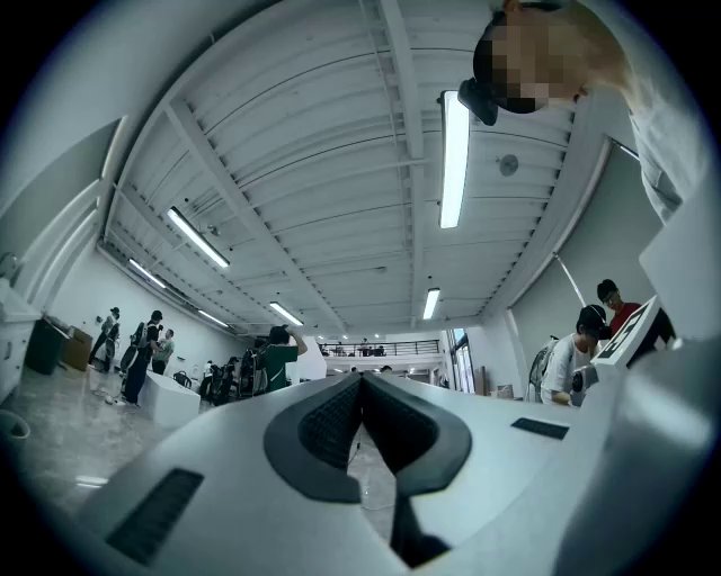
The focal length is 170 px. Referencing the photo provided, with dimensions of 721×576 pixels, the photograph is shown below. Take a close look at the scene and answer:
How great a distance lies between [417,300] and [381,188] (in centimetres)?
233.0

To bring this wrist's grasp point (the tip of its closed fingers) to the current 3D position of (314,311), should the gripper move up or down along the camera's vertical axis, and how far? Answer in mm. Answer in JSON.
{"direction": "down", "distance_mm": 457}

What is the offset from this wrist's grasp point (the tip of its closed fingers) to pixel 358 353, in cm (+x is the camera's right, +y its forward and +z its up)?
(-0.2, 476.0, -183.2)

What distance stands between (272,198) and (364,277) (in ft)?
5.997

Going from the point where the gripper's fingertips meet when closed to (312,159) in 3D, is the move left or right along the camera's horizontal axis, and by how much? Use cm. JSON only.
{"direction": "left", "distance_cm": 44.2}

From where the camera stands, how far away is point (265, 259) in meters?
2.580

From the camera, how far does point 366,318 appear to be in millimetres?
4364

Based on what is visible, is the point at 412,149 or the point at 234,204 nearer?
the point at 412,149

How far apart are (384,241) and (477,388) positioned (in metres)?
4.531

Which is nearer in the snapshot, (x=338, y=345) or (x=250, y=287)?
(x=250, y=287)

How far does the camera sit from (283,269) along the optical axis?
8.288ft

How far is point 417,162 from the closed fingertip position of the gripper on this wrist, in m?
1.658

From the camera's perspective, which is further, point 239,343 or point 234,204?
point 239,343

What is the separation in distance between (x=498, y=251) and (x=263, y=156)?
10.794ft

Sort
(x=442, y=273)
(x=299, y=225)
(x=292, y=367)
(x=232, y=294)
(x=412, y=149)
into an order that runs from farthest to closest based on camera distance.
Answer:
1. (x=292, y=367)
2. (x=232, y=294)
3. (x=442, y=273)
4. (x=299, y=225)
5. (x=412, y=149)

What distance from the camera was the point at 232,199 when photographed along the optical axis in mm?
1483

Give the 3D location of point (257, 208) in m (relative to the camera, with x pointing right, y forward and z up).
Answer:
(-1.247, 1.804, 1.013)

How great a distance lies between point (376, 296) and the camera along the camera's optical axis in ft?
11.242

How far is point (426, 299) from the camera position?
2.759 meters

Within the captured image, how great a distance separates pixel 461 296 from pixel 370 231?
2.537 m

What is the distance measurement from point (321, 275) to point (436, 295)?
1960 millimetres

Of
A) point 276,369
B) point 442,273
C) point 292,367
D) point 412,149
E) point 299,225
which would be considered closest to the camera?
point 412,149

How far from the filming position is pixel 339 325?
4.453m

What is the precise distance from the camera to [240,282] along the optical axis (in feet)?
10.571

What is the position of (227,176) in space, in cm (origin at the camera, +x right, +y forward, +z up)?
(-141.9, 135.7, 124.0)

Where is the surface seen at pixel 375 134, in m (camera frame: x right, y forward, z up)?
(0.147, 1.159, 1.349)

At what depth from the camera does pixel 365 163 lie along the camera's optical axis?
1380 millimetres
